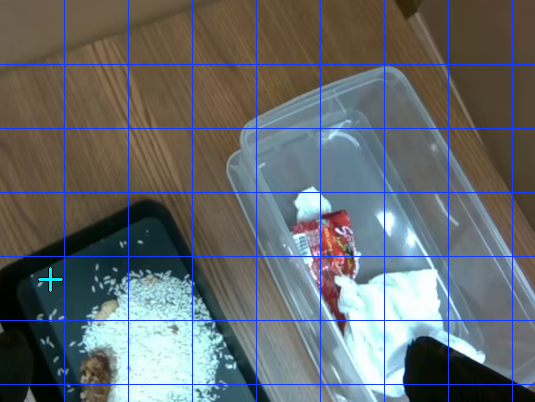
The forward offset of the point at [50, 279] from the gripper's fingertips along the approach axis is 26.0 centimeters.
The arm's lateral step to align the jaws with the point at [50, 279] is 17.5 centimeters to the left.
